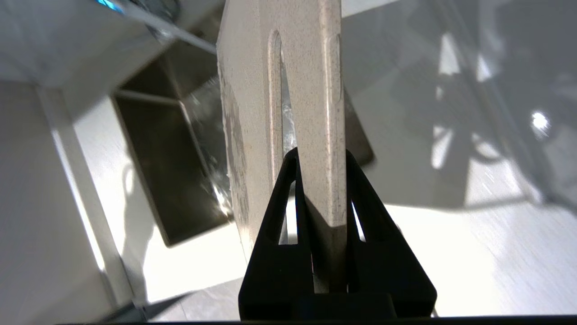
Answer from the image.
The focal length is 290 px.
Question: Compare pixel (425,42) with pixel (172,203): which one is closer to the camera?
Answer: Pixel (425,42).

Question: Guess how far pixel (70,59) is from the lens. No need to be exact.
Answer: 715 millimetres.

Question: depth of pixel (99,129) relative to pixel (549,255), how much more
No need to be exact.
Answer: 360 millimetres.

